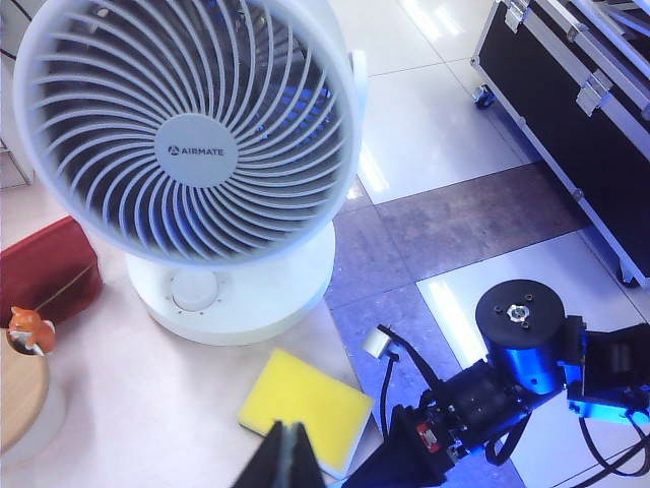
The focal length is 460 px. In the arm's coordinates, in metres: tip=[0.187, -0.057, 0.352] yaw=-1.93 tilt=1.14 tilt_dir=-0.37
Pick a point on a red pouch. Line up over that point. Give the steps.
Red pouch: at (45, 270)
Where the gripper would land: below the picture
Gap right in the picture ≈ -0.237 m
Gap up in the picture ≈ 0.192 m
Picture right, in the arm's axes = (cos(yaw), sin(yaw)) = (cos(-1.93), sin(-1.93)) = (-0.352, -0.936)
Picture up, in the arm's axes = (-sin(yaw), cos(yaw)) = (0.936, -0.352)
Move = gap right · picture right + gap up · picture up = -0.237 · (-0.352, -0.936) + 0.192 · (0.936, -0.352) = (0.263, 0.154) m
New position = tip + move = (0.187, -0.057) + (0.263, 0.154) = (0.450, 0.097) m
Distance to move = √(0.263² + 0.154²) = 0.305 m
Lined up before the move (within 0.02 m)? 0.305 ≥ 0.02, so no
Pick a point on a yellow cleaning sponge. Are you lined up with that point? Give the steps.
Yellow cleaning sponge: at (306, 411)
Where the gripper would land: below the picture
Gap right in the picture ≈ 0.000 m
Gap up in the picture ≈ 0.092 m
Picture right, in the arm's axes = (cos(yaw), sin(yaw)) = (cos(-1.93), sin(-1.93)) = (-0.352, -0.936)
Picture up, in the arm's axes = (-sin(yaw), cos(yaw)) = (0.936, -0.352)
Move = gap right · picture right + gap up · picture up = 0.000 · (-0.352, -0.936) + 0.092 · (0.936, -0.352) = (0.086, -0.032) m
New position = tip + move = (0.187, -0.057) + (0.086, -0.032) = (0.273, -0.089) m
Distance to move = √(0.086² + (-0.032)²) = 0.092 m
Lined up (within 0.02 m)? 0.092 ≥ 0.02, so no
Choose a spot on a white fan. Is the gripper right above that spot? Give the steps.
White fan: at (193, 153)
Where the gripper would land: below the picture
Gap right in the picture ≈ -0.070 m
Gap up in the picture ≈ 0.171 m
Picture right, in the arm's axes = (cos(yaw), sin(yaw)) = (cos(-1.93), sin(-1.93)) = (-0.352, -0.936)
Picture up, in the arm's axes = (-sin(yaw), cos(yaw)) = (0.936, -0.352)
Move = gap right · picture right + gap up · picture up = -0.070 · (-0.352, -0.936) + 0.171 · (0.936, -0.352) = (0.185, 0.005) m
New position = tip + move = (0.187, -0.057) + (0.185, 0.005) = (0.372, -0.052) m
Distance to move = √(0.185² + 0.005²) = 0.185 m
Lined up (within 0.02 m)? 0.185 ≥ 0.02, so no
